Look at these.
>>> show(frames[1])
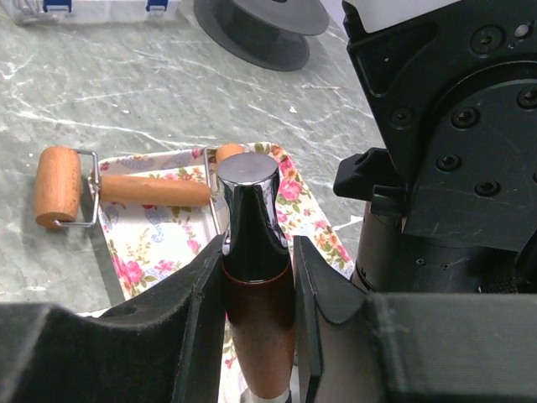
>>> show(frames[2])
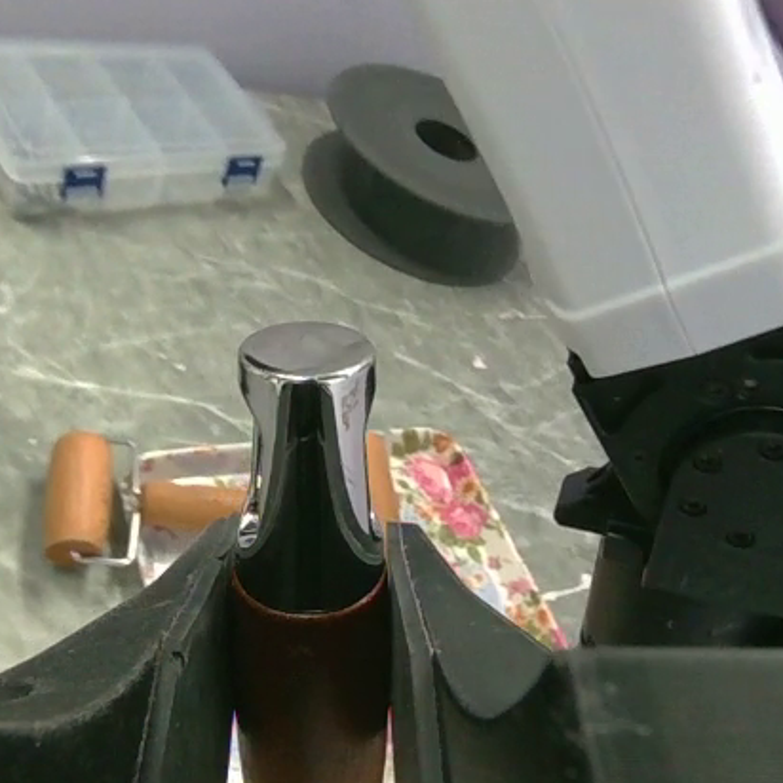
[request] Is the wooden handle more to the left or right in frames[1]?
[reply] left
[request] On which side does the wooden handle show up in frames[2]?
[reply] left
